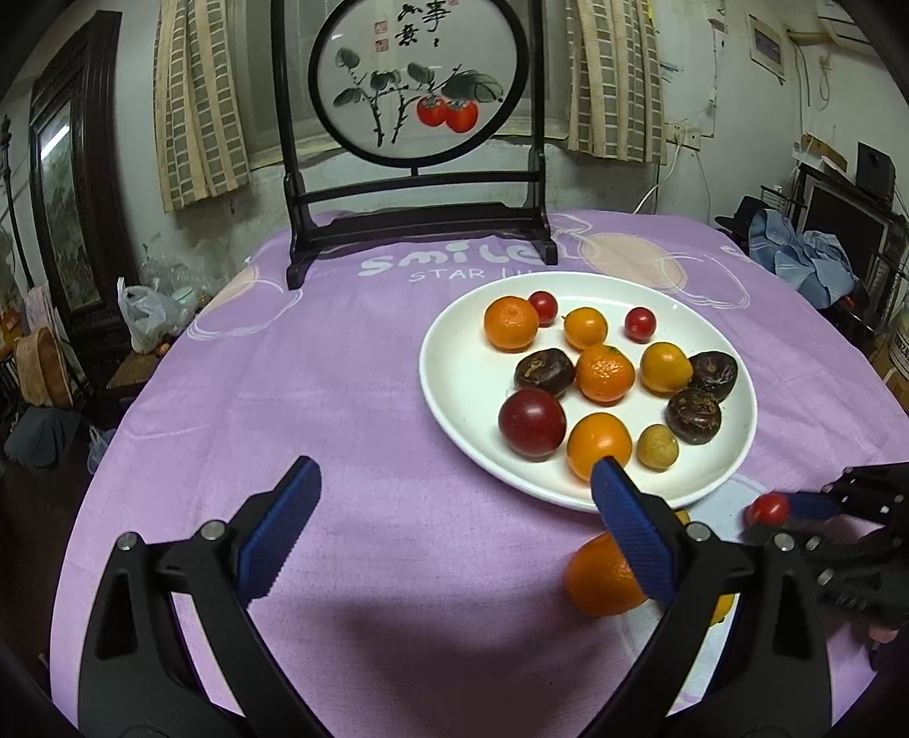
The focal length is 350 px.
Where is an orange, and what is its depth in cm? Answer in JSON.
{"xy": [509, 321], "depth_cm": 26.7}
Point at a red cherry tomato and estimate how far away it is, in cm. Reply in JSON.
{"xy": [639, 321], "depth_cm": 27.0}
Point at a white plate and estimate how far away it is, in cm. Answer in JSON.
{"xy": [465, 377], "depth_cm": 25.5}
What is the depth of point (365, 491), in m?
0.189
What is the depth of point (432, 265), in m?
0.412
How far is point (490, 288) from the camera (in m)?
0.315
